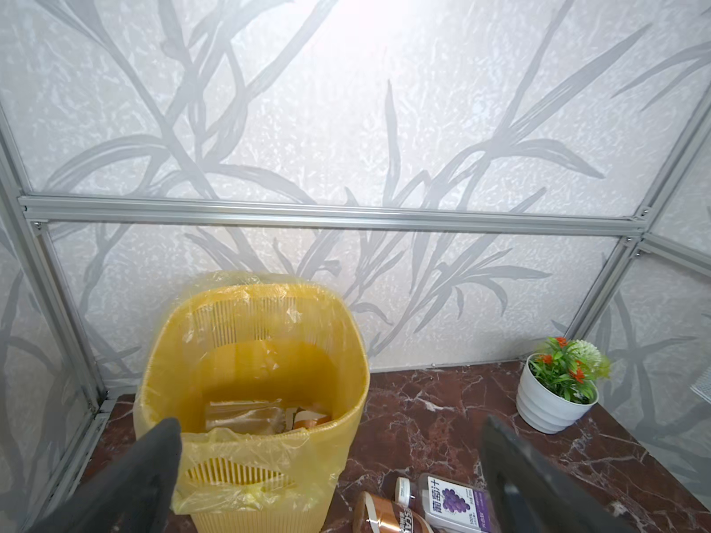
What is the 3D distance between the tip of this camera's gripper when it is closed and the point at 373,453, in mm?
571

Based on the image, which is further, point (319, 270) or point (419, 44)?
point (319, 270)

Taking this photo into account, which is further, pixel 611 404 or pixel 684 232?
pixel 611 404

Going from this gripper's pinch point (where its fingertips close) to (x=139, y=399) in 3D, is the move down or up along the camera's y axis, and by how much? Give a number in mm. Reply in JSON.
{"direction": "down", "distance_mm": 71}

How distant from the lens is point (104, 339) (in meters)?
0.559

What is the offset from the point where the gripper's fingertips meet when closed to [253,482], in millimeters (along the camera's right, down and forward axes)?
(-94, 152, 198)

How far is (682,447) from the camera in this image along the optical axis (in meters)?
0.700

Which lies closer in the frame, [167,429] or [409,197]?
[167,429]

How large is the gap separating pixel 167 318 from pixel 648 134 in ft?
3.059

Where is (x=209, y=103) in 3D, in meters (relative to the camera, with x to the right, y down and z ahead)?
(-0.222, -0.230, 0.432)

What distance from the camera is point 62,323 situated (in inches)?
19.33

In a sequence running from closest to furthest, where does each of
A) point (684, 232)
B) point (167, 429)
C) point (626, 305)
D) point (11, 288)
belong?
point (167, 429)
point (11, 288)
point (684, 232)
point (626, 305)

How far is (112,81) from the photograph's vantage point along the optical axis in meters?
0.387

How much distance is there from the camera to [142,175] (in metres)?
0.449

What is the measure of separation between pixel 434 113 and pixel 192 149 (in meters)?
0.408

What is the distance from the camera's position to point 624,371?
794 millimetres

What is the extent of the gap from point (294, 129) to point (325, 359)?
36.3 cm

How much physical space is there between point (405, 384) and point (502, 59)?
641mm

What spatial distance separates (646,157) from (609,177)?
0.258 ft

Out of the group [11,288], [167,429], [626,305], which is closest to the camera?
[167,429]

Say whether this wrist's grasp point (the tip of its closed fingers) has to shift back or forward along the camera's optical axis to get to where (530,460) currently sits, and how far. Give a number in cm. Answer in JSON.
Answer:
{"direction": "back", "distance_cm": 1.7}

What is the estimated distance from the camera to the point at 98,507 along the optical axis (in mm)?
59

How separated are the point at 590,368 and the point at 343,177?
594 millimetres

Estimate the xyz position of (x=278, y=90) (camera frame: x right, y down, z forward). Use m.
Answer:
(-0.119, -0.254, 0.450)

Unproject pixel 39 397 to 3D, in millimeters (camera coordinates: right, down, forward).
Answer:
(-546, 211, 468)

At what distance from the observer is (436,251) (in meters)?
0.669

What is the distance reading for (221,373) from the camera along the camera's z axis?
1.616 feet
